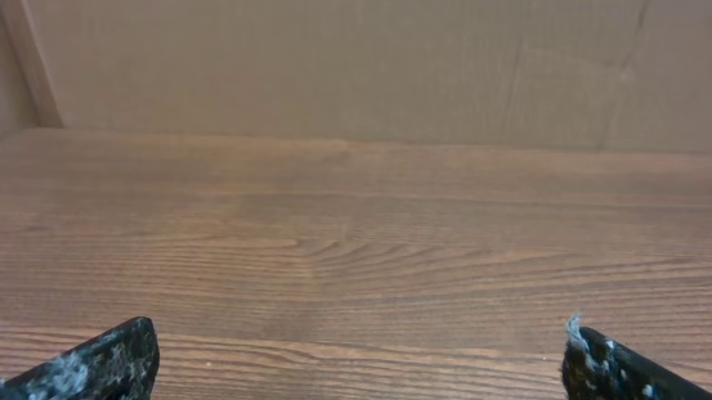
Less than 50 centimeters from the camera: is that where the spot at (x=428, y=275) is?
yes
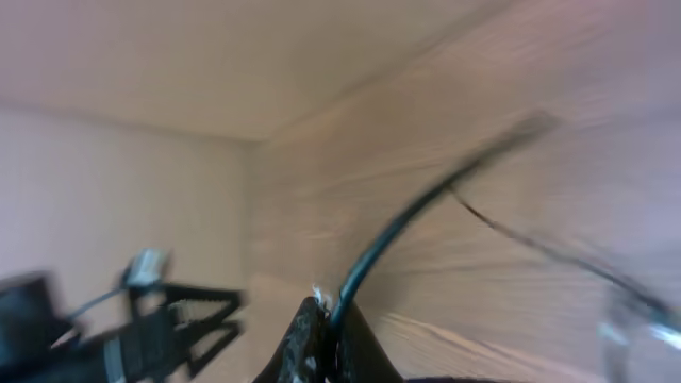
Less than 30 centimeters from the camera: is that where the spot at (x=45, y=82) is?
no
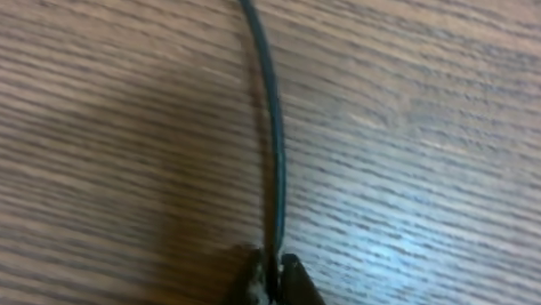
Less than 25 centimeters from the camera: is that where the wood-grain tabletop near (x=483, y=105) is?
yes
